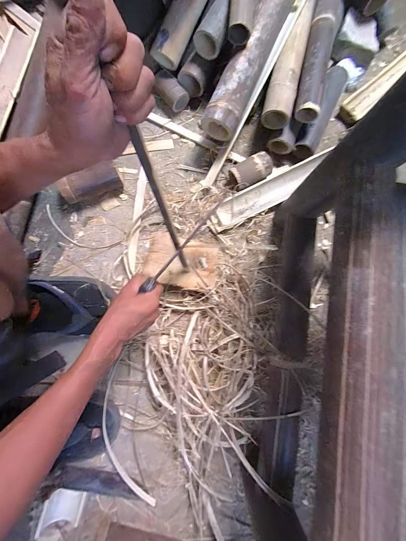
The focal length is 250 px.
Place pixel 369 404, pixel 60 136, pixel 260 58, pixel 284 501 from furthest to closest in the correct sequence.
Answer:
pixel 260 58, pixel 284 501, pixel 369 404, pixel 60 136

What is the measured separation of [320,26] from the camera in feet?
1.698

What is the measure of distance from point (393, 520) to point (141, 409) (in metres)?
0.458

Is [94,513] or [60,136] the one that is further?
[94,513]

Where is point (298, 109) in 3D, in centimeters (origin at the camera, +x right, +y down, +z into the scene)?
(22.4, -37.8, 51.2)

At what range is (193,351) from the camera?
1.989 ft

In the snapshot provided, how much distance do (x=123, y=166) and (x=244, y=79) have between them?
1.191ft

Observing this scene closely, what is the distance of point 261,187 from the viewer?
0.599 m

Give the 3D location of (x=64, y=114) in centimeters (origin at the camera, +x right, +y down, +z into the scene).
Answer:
(-10.8, -12.5, 18.1)

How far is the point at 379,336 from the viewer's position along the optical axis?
0.263 metres

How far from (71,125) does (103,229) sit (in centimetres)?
44.7

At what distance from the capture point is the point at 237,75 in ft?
1.612

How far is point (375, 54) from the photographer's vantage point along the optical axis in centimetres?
59.6

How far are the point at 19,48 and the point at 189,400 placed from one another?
2.908 feet

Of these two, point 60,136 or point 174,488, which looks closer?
point 60,136

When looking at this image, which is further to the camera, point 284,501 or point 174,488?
point 174,488

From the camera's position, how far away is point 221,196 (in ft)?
1.964

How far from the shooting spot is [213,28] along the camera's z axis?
0.495 metres

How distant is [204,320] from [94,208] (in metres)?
0.386

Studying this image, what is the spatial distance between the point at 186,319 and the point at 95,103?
0.498 meters

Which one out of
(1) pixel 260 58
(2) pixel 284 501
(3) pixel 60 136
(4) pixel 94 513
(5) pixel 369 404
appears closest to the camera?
(3) pixel 60 136

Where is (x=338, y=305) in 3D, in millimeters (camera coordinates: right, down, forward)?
(161, 37, 292)

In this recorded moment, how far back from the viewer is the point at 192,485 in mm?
574
